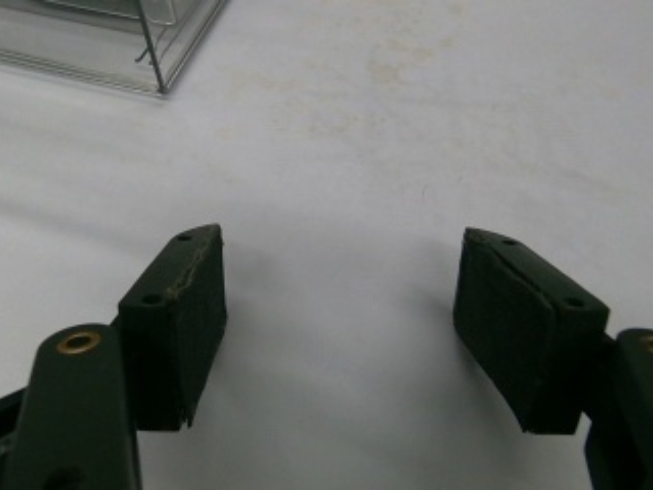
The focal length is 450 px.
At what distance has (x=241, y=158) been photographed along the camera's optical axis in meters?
0.13

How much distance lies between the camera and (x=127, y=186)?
0.12 metres

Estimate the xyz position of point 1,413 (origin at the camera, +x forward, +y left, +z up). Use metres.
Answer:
(0.058, 0.044, -0.023)

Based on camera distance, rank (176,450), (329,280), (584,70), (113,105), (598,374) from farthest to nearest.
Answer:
(584,70) > (113,105) > (329,280) > (176,450) > (598,374)

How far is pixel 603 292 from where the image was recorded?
0.12m

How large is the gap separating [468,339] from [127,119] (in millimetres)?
117

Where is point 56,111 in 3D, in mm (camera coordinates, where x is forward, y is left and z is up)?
(136, 86, 42)

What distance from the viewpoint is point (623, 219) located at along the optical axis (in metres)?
0.13

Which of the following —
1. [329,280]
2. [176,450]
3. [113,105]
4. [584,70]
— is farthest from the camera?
[584,70]

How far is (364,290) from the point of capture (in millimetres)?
114

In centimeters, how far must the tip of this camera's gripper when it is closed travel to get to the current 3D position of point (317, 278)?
0.7

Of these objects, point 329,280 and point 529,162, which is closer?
point 329,280

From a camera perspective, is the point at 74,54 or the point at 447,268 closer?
the point at 447,268

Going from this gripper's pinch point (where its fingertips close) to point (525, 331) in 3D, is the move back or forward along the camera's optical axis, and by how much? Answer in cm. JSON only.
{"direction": "back", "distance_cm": 4.1}

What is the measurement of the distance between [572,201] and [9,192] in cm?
16.2

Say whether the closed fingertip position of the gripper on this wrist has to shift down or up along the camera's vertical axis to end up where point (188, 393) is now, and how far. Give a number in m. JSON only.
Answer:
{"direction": "down", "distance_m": 0.017}

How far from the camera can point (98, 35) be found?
15.4 cm

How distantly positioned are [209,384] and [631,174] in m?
0.14

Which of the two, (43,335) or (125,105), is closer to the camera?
(43,335)

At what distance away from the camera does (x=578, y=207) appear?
0.433 ft

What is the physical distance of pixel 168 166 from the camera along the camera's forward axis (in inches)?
5.06

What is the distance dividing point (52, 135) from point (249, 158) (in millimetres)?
61

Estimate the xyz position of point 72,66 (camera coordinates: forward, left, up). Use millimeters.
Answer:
(146, 86, 61)

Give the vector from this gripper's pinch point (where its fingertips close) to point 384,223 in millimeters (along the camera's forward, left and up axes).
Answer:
(12, -13, 12)

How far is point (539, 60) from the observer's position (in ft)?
0.54

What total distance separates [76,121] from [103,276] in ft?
0.19
